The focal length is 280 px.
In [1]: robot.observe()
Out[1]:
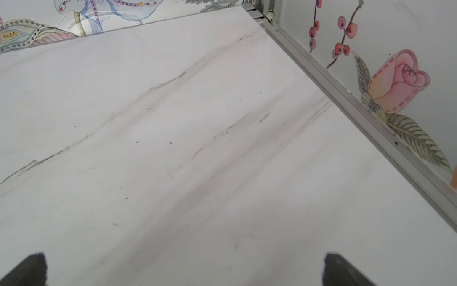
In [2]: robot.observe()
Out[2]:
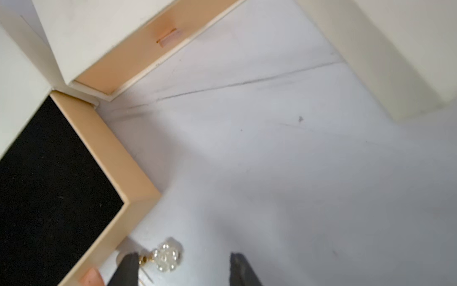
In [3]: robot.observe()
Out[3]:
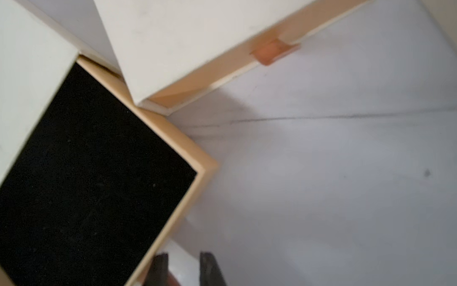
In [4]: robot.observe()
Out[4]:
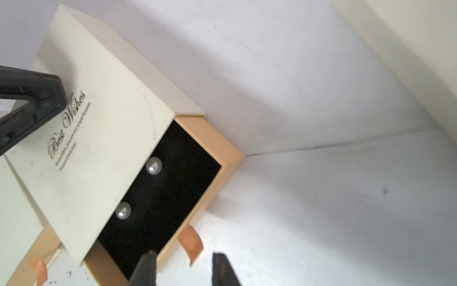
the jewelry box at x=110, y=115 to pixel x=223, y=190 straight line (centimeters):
7
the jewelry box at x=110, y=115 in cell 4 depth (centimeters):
13
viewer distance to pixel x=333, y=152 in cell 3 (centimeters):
12
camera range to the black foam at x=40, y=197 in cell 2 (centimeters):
13
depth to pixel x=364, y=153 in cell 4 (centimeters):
13
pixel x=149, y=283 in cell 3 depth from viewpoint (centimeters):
8
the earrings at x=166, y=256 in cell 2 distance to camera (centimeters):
13
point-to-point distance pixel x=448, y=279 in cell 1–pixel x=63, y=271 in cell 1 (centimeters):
24
